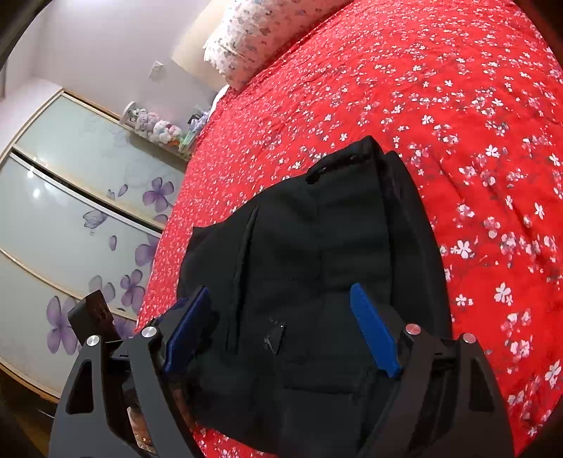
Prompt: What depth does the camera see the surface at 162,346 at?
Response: ~6 centimeters

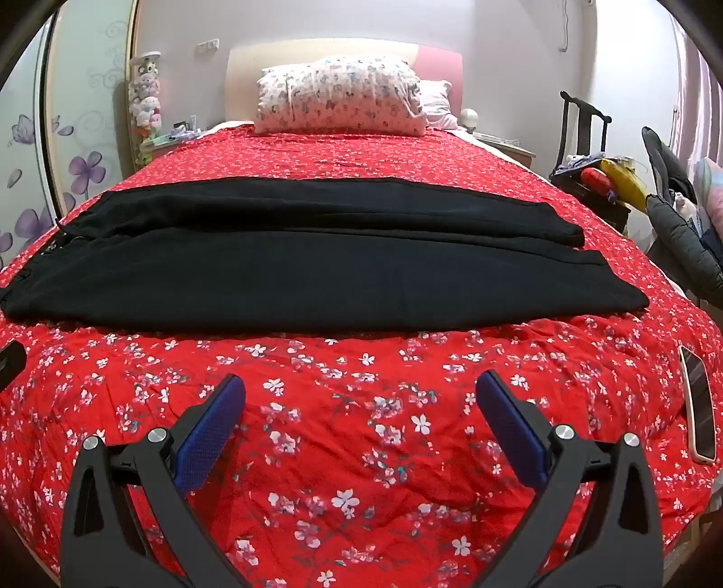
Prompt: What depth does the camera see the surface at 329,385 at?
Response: ~13 centimeters

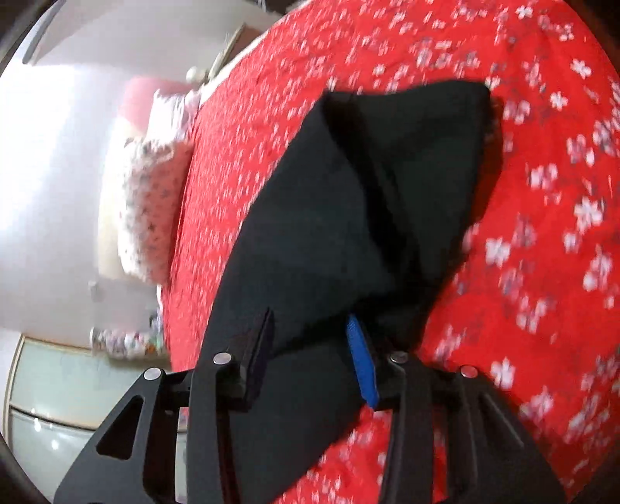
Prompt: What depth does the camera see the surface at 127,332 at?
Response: ~163 centimeters

